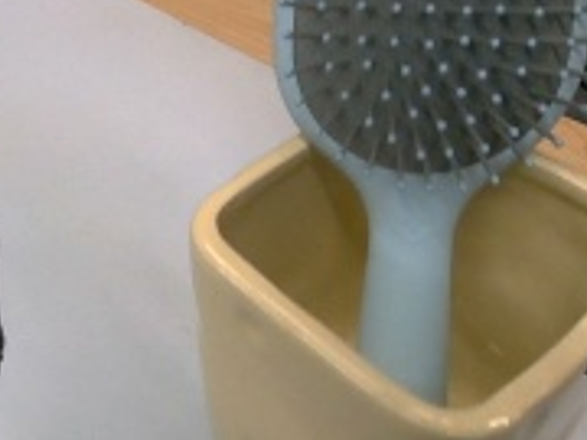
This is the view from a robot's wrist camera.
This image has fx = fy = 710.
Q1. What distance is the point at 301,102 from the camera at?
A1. 166 millimeters

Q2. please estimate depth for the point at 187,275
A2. 293 millimeters

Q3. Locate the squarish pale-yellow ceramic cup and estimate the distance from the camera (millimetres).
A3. 383,435, 134 millimeters

